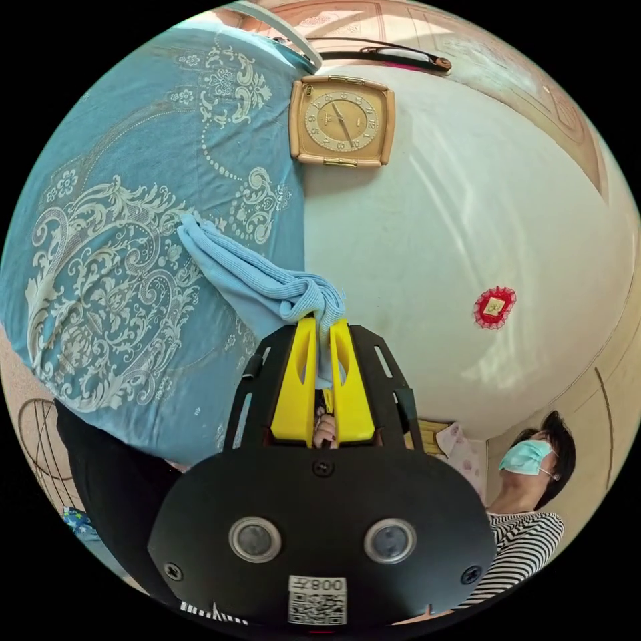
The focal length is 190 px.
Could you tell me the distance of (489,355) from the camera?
1.435m

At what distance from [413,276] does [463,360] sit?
44.18 inches

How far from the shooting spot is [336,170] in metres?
0.932

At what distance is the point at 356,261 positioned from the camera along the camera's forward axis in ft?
4.362

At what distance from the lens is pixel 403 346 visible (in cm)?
173.8

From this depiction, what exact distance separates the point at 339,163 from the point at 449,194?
0.682m

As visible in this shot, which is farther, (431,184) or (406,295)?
(406,295)

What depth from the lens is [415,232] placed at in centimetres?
105.0

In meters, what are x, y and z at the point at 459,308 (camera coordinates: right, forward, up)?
(1.095, 1.282, 0.134)

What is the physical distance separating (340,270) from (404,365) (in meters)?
1.260

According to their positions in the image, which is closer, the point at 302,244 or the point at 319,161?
the point at 319,161

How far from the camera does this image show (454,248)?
1014mm

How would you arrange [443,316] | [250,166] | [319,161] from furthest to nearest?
[443,316] → [319,161] → [250,166]

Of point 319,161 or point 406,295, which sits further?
point 406,295

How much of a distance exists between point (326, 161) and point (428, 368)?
6.727 ft

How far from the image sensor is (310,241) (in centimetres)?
131.5

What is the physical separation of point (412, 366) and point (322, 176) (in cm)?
193.0

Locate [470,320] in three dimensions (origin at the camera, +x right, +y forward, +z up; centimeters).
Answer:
(124.7, 130.5, 3.8)

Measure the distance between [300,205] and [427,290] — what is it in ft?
3.643

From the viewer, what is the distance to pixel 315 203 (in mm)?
1113

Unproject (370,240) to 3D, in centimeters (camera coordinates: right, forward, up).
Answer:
(31.7, 119.3, 57.9)

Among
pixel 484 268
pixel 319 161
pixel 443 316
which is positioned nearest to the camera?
pixel 319 161

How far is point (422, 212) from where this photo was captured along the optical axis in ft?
3.128
